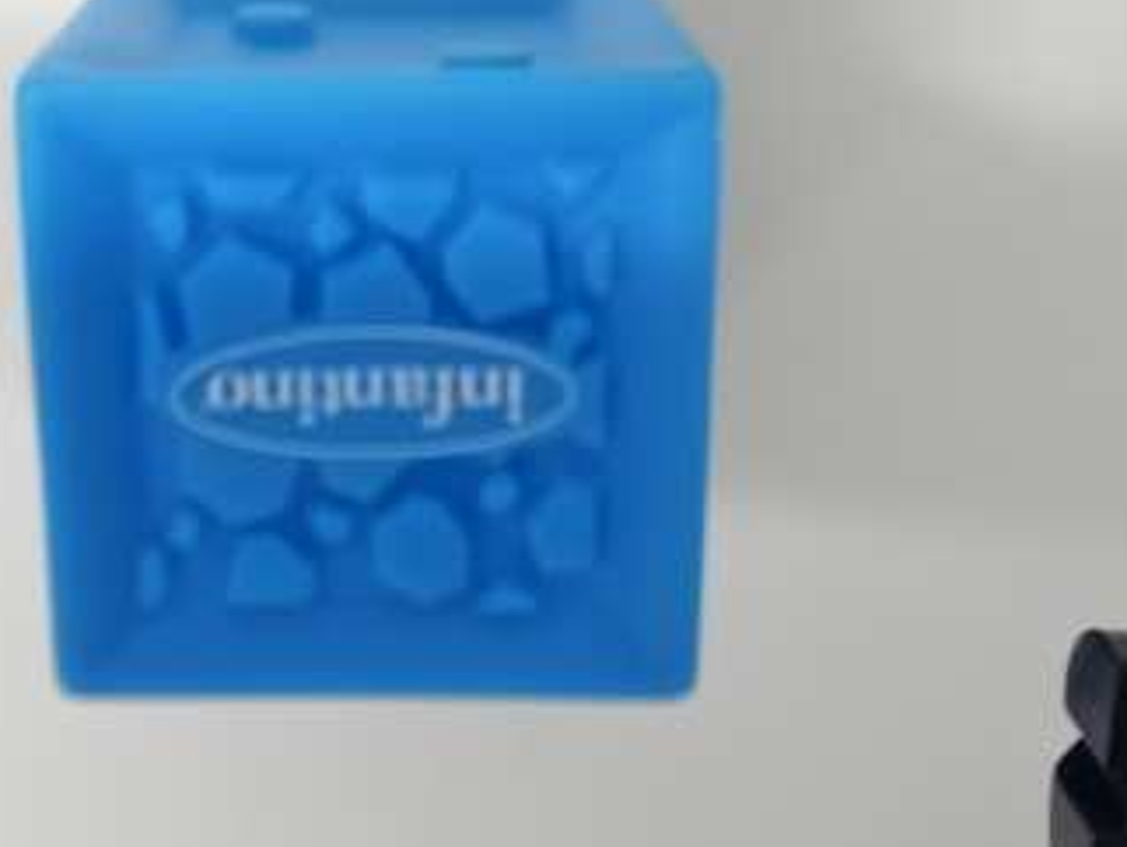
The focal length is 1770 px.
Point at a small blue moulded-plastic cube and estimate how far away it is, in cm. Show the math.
Pixel: (372, 222)
Endpoints: (34, 326), (710, 331)
Apparent size = sqrt((710 - 34)^2 + (331 - 326)^2) = 676 px
Actual size ≈ 5.2 cm
Depth = focal length * actual size / apparent size = 1770 * 5.2 / 676 = 13.6 cm
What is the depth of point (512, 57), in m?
0.141
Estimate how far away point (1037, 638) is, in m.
0.201
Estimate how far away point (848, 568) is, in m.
0.199
